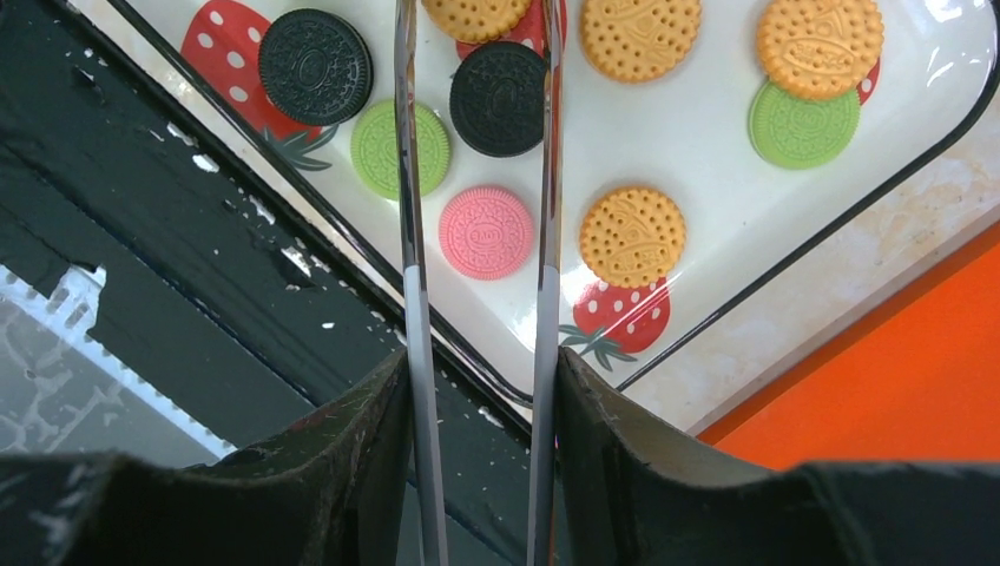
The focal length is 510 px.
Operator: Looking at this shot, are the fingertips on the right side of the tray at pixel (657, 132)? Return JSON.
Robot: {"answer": false}
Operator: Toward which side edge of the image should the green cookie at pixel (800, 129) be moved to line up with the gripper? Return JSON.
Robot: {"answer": "left"}
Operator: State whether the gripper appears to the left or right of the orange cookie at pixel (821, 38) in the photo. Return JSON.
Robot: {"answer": "left"}
